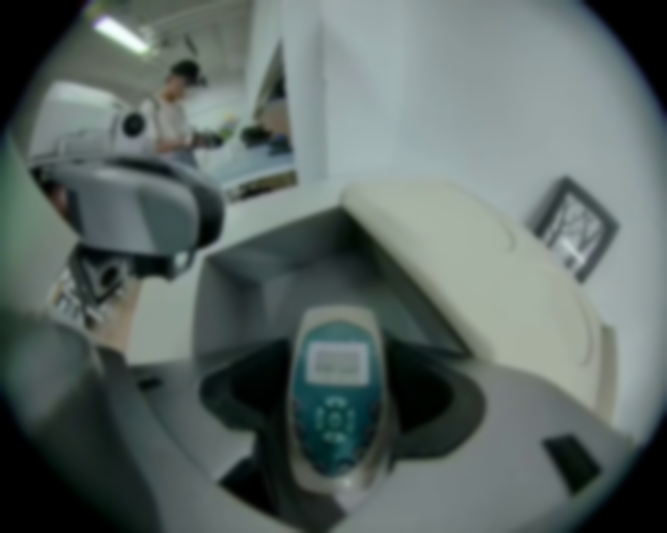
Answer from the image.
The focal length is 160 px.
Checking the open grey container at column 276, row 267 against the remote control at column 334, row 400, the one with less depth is the remote control.
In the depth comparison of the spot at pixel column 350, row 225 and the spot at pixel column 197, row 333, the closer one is the spot at pixel column 197, row 333.
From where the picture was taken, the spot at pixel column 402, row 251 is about 3 in away.
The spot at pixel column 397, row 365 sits 3 in from the camera.
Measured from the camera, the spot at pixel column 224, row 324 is 4 in away.
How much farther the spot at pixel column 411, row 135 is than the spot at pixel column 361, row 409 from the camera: 9 in.
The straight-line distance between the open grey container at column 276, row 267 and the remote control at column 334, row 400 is 5 in.
